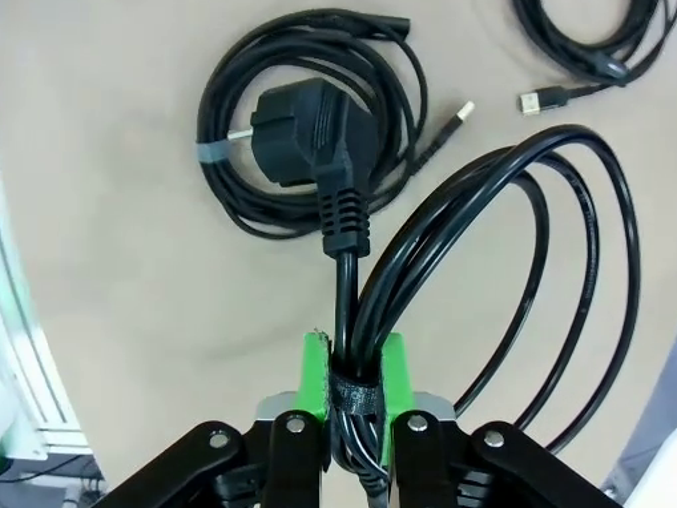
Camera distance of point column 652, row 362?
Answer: About 44.3 cm
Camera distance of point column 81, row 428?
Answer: About 35.2 cm
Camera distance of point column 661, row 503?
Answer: About 67.4 cm
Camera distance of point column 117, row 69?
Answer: About 24.3 cm
